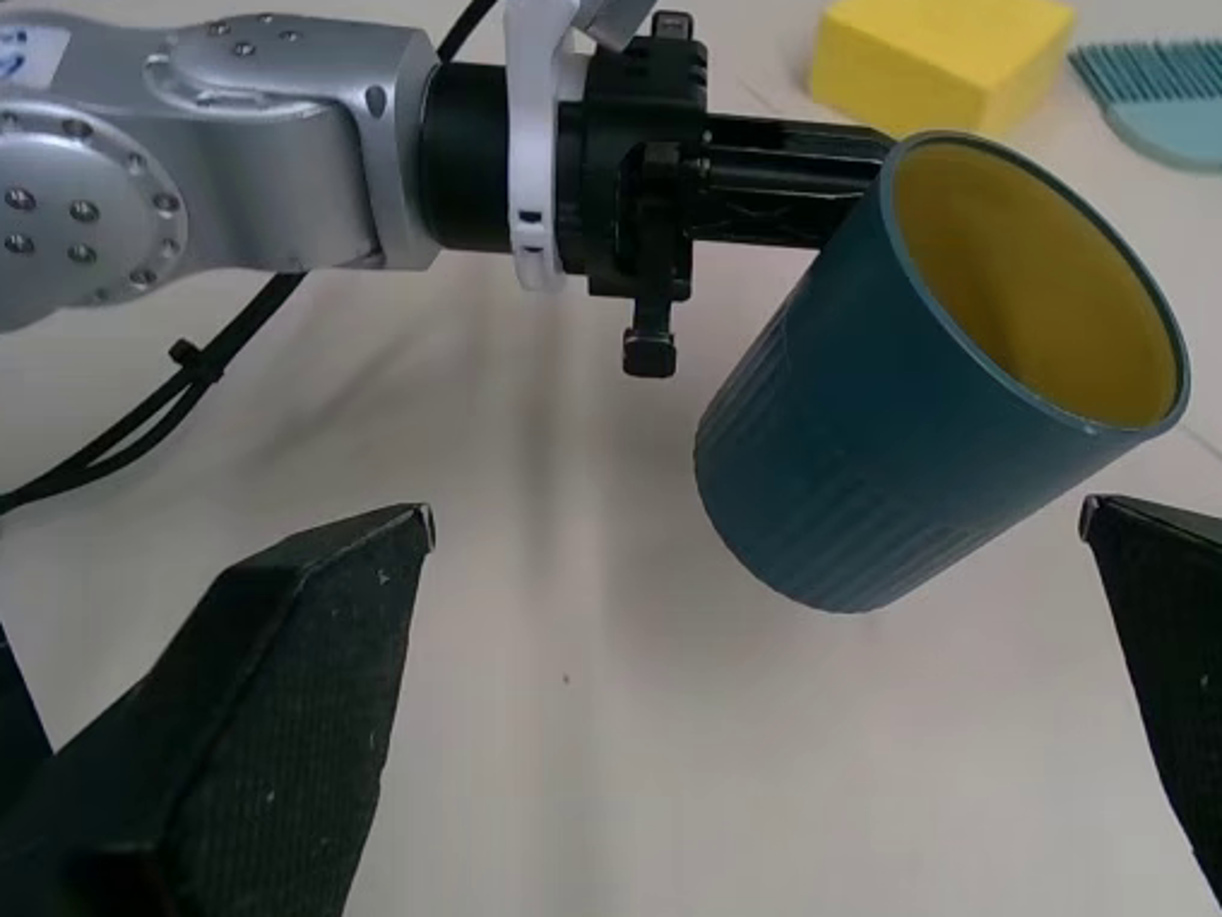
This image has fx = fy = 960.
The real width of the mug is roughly 7.0 cm.
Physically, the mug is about 11.1 cm in length.
